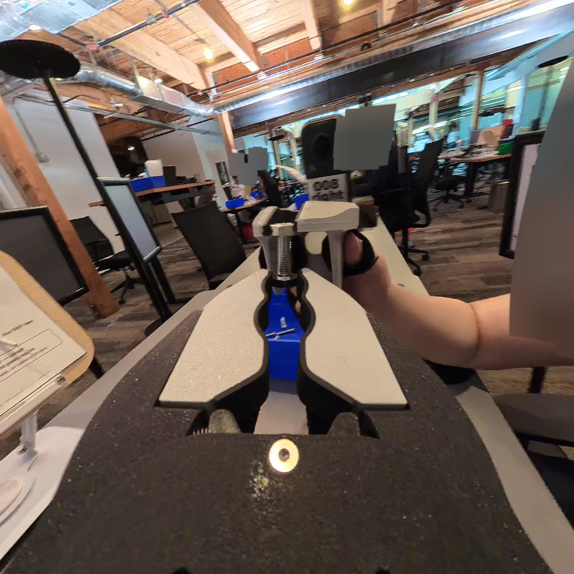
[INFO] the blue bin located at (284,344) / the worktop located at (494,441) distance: 290 mm.
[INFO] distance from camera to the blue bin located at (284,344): 389 mm.
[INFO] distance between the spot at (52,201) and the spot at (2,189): 1872 mm.
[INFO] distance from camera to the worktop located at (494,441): 294 mm.
